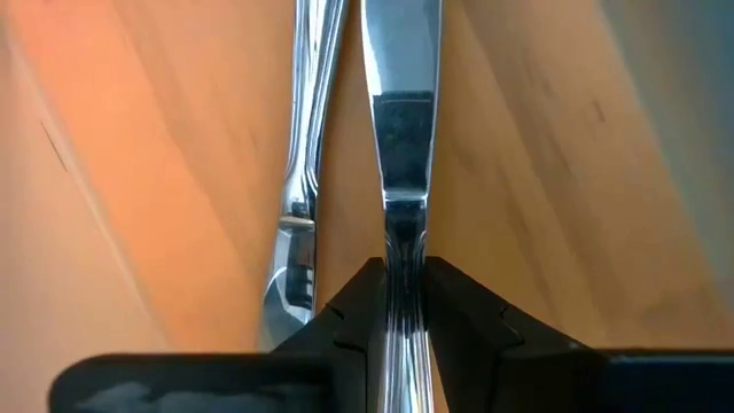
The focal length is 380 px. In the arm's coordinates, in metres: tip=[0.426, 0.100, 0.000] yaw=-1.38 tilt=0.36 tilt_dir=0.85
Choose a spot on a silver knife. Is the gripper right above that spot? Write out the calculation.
Silver knife: at (400, 248)
Going straight down, the gripper lands at: (409, 272)
Offset right in the image ≈ -0.002 m
Offset up in the image ≈ 0.007 m
Image right, in the arm's axes = (cos(yaw), sin(yaw)) = (cos(-1.38), sin(-1.38)) = (0.190, -0.982)
Image up, in the arm's axes = (-sin(yaw), cos(yaw)) = (0.982, 0.190)
Move = offset right · image right + offset up · image up = -0.002 · (0.190, -0.982) + 0.007 · (0.982, 0.190) = (0.006, 0.003) m
Goal = tip + move = (0.426, 0.100) + (0.006, 0.003) = (0.432, 0.103) m
Distance to move = √(0.006² + 0.003²) = 0.007 m
Lined up (within 0.02 m)? 0.007 < 0.02, so yes
